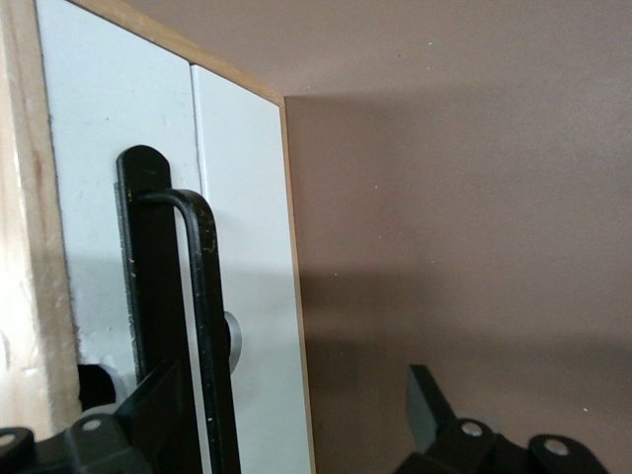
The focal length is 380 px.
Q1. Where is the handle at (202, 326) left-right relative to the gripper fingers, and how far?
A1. 39mm to the left, more or less.

